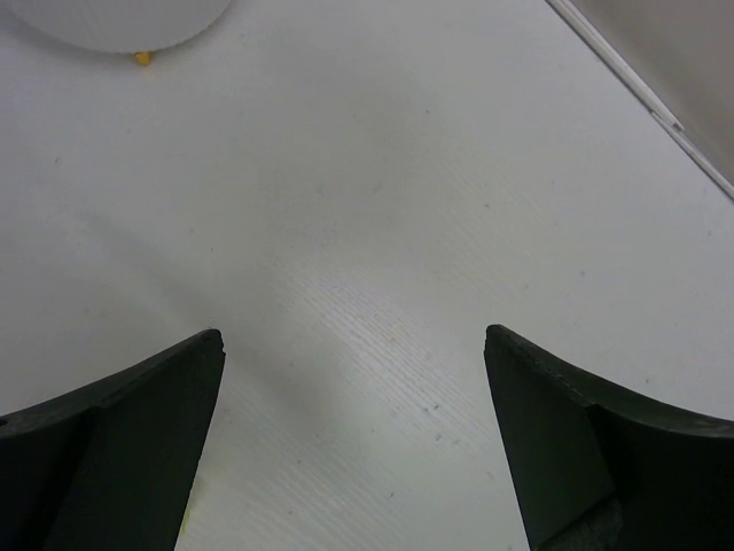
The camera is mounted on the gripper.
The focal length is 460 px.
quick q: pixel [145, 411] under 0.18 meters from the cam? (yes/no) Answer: yes
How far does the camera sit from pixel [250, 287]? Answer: 0.27 meters
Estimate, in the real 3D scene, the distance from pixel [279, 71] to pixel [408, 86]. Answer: 0.09 meters
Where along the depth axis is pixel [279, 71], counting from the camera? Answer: 0.29 meters
